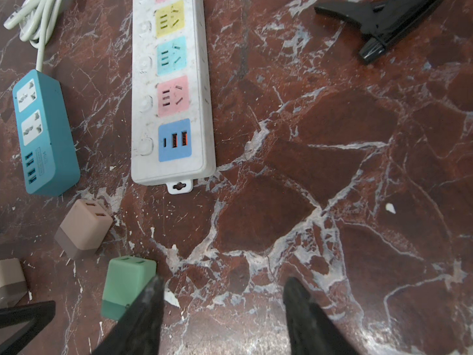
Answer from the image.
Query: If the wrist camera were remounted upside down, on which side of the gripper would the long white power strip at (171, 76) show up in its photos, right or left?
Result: right
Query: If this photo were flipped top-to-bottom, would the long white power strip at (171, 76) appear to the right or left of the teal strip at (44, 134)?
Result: right
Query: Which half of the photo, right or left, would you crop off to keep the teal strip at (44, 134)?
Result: right
